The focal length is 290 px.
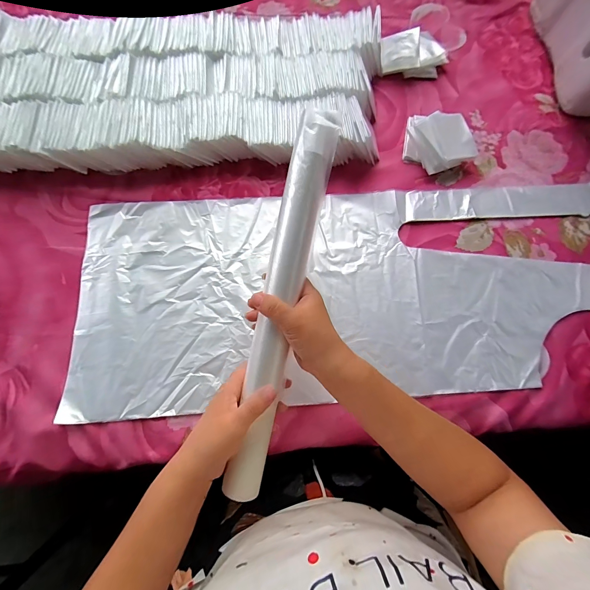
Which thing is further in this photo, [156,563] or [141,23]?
[141,23]

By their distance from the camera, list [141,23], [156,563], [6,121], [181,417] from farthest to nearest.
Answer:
[141,23]
[6,121]
[181,417]
[156,563]

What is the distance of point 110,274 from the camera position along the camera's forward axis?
1.368 feet

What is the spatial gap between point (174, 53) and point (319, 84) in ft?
0.78

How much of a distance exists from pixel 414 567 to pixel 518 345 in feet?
1.09

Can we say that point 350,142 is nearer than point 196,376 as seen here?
No

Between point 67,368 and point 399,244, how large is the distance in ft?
1.62

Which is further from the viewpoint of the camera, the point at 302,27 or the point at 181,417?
the point at 302,27

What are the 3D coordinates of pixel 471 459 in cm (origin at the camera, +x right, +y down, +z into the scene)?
(16.7, 15.5, 27.6)

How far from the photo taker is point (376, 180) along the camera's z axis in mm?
478

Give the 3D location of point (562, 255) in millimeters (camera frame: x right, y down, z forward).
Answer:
(403, -59, 441)

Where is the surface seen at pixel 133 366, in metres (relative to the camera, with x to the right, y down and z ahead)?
(-0.215, 0.095, 0.389)

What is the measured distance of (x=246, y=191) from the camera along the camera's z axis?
46.4cm

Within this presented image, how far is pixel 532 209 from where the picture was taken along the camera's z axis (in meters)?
0.46

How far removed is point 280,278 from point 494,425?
0.35 m

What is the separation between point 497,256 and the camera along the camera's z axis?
435 mm

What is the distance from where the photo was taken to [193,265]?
0.43m

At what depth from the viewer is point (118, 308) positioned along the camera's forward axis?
0.40 meters

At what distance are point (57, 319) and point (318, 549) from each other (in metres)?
0.42

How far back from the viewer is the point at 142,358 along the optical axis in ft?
1.29

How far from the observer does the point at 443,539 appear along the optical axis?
0.36 metres

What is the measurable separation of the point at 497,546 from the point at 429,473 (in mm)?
70

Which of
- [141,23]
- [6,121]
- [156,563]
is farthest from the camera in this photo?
[141,23]
